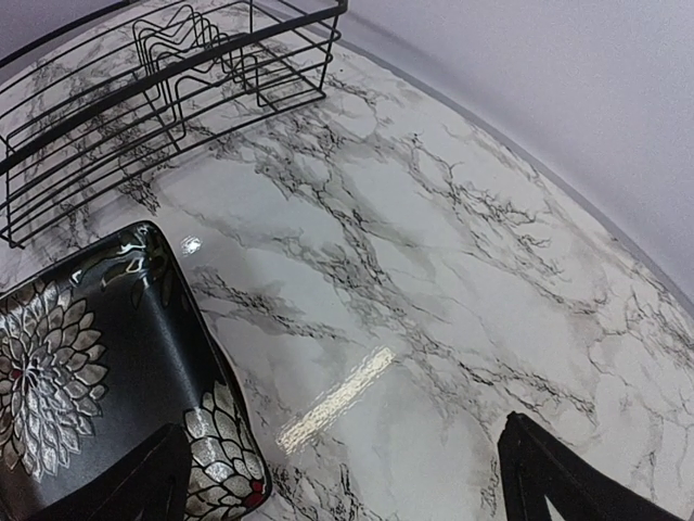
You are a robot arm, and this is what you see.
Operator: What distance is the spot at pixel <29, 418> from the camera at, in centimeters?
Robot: 17.3 centimeters
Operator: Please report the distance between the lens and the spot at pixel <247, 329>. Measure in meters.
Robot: 0.258 meters
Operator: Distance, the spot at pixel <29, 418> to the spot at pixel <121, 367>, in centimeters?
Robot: 8.5 centimeters
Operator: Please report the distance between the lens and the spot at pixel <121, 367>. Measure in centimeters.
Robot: 19.9 centimeters
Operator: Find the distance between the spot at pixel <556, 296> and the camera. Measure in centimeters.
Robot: 28.0 centimeters
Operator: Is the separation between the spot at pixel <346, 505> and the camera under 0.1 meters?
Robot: No
